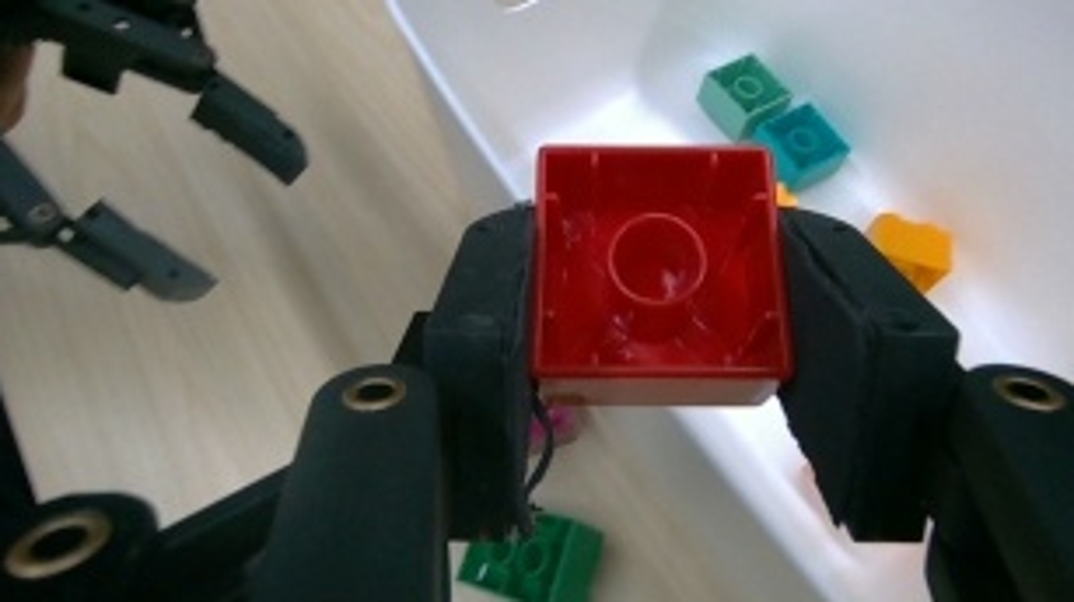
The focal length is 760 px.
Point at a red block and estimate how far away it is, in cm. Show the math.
Position in the image: (662, 271)
Endpoints: (659, 148), (659, 400)
Size in pixels = 400 − 148 = 252 px
Actual size ≈ 3.1 cm
Distance = focal length × actual size / size in pixels = 760 × 3.1 / 252 = 9.3 cm
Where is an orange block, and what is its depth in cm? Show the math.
Position in the image: (911, 250)
Endpoints: (884, 210), (948, 275)
Size in pixels = √((948 − 884)² + (275 − 210)²) = 91 px
Actual size ≈ 3.6 cm
Distance = focal length × actual size / size in pixels = 760 × 3.6 / 91 = 30.1 cm
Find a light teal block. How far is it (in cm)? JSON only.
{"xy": [746, 92], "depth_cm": 36.7}
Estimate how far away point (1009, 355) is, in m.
0.318
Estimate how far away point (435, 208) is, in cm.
36.4
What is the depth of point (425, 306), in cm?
34.1
